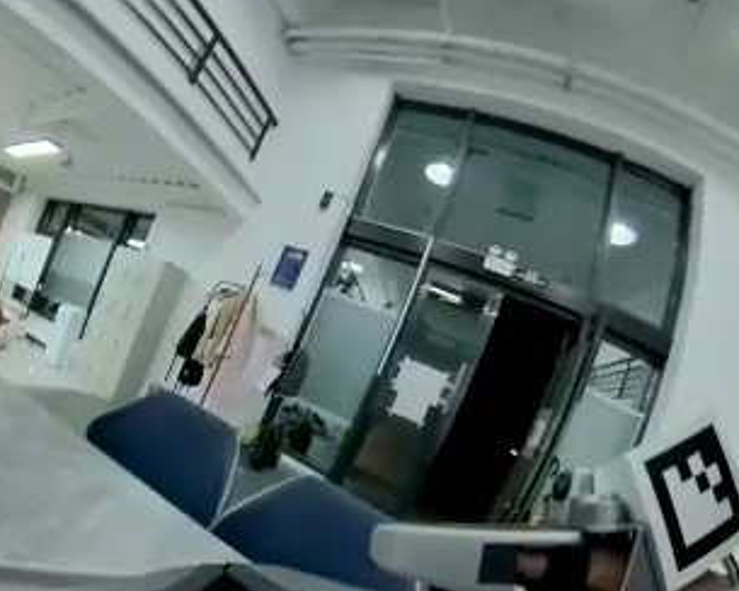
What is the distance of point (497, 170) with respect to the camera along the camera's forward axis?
431.6 cm

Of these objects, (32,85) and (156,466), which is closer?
(156,466)

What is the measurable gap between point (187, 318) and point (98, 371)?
1.230 metres

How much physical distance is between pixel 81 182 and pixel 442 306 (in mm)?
5306

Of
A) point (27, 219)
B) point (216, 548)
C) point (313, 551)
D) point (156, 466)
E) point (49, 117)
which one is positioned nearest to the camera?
point (216, 548)

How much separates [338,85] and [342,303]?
268.1cm

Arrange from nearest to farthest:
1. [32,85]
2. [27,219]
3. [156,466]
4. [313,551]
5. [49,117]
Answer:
[313,551], [156,466], [32,85], [49,117], [27,219]

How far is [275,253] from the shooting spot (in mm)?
3922

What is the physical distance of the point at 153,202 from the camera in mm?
4363

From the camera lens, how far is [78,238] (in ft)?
15.129

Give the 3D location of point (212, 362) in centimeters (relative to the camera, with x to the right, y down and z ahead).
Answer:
(-138.8, 57.0, 306.1)

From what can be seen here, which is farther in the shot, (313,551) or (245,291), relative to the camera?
(245,291)

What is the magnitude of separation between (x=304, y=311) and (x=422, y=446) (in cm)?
177.1

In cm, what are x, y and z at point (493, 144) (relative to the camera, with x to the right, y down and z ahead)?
(143.5, -170.4, 441.6)

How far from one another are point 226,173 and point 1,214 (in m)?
4.716

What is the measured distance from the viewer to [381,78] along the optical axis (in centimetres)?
446.6

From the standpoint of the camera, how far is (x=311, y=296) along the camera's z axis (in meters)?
3.776

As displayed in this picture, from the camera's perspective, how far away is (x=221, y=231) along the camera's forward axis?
4.098 m

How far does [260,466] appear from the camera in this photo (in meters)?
3.095

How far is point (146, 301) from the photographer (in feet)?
11.336

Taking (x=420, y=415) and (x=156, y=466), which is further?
(x=420, y=415)

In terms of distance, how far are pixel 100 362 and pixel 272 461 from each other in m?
2.283

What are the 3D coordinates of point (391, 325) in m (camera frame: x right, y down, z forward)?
(0.223, 0.301, 3.887)
